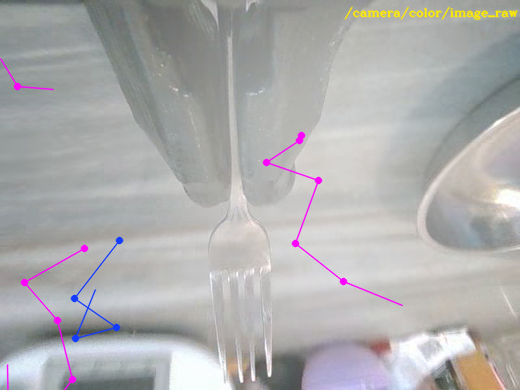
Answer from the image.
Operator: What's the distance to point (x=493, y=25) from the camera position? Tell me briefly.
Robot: 12.8 cm from the camera.
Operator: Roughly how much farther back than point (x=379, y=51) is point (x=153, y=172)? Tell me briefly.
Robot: That's about 4.2 cm.
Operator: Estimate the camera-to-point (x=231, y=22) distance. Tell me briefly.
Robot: That's 6.9 cm.
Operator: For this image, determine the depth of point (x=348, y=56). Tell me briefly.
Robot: Close to 13.2 cm.
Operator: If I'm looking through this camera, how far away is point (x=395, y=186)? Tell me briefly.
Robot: I'd say 20.2 cm.
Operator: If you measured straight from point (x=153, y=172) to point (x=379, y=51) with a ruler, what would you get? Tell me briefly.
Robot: Looks like 12.1 cm.
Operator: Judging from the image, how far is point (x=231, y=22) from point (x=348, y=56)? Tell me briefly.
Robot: Estimated: 7.7 cm.
